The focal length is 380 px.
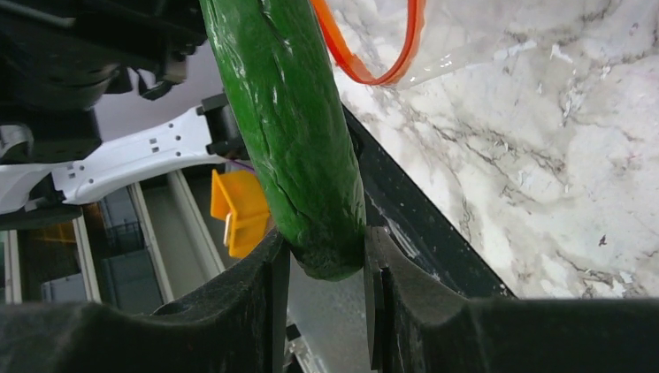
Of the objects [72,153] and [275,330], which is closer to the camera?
[275,330]

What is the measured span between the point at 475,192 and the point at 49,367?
336 mm

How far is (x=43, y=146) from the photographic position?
260 mm

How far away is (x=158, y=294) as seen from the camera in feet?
6.743

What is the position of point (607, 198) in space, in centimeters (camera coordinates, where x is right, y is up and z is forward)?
(18.1, -0.8, 23.9)

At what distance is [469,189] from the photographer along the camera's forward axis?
33.5 centimetres

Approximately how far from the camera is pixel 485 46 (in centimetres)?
29.1

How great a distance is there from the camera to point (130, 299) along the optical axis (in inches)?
79.14

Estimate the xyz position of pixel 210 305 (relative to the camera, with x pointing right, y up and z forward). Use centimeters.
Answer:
(-2.2, -2.2, 7.3)

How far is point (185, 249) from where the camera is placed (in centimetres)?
241.6

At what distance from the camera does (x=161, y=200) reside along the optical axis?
259.8 centimetres

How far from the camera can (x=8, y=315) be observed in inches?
1.33

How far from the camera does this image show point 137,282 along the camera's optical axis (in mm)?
2068

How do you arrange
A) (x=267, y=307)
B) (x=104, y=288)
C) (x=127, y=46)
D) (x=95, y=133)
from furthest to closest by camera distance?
(x=104, y=288) → (x=95, y=133) → (x=127, y=46) → (x=267, y=307)

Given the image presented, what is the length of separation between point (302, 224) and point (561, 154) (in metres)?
0.225

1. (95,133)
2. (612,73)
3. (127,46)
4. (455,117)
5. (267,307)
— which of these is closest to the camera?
(267,307)

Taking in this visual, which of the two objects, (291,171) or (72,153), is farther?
(72,153)

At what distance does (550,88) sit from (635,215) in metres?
0.098

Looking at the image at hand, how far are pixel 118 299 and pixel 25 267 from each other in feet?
1.647

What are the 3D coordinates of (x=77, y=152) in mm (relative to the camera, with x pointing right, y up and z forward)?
(-185, 25, 288)

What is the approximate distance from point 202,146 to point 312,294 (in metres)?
0.362

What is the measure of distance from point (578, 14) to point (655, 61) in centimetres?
5.4

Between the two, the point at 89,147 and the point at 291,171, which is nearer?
the point at 291,171
